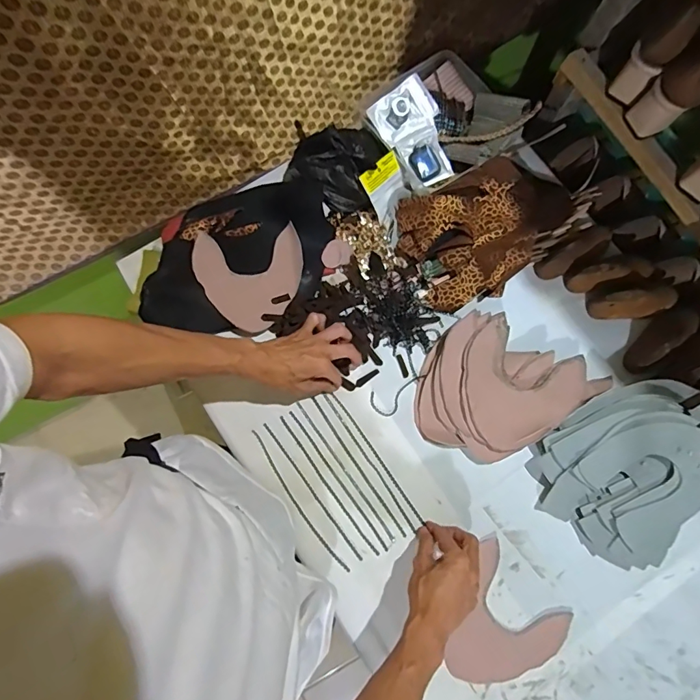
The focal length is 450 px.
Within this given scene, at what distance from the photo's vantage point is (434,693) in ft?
1.938

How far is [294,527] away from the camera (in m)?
0.598

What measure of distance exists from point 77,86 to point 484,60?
78.6 centimetres

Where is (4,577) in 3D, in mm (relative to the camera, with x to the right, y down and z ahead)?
(-147, 97, 191)

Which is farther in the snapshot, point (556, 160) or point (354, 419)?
point (556, 160)

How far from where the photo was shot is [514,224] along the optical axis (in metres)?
0.657

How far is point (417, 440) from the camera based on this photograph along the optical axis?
0.663 m

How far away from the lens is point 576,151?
2.623ft

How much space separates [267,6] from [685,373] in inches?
30.33

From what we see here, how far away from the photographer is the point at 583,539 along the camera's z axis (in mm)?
628

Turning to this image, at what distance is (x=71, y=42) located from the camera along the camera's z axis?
509 millimetres

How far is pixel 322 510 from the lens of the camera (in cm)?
63.6

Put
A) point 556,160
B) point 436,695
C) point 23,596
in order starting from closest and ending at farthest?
point 23,596
point 436,695
point 556,160

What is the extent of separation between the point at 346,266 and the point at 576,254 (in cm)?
35.5

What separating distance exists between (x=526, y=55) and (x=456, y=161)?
0.512m

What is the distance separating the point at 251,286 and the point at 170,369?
26.0 centimetres

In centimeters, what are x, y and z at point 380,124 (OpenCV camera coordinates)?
(4.8, -35.9, 71.1)

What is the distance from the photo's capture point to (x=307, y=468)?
25.55 inches

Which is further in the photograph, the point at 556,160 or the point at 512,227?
the point at 556,160

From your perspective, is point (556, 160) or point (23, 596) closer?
point (23, 596)

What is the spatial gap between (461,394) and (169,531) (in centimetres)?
44.8

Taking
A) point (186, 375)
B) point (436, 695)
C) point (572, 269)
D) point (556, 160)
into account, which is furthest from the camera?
point (556, 160)

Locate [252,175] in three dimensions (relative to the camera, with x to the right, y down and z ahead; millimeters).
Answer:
(-184, -330, 846)
